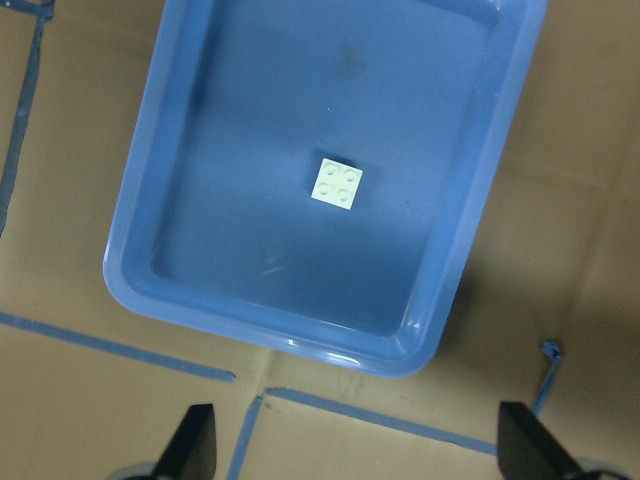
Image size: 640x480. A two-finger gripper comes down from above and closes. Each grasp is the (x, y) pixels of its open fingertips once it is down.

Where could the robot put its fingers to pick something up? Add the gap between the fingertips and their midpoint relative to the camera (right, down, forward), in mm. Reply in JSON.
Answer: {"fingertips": [[304, 174], [367, 192]], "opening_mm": 57, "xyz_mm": [10, -48, 402]}

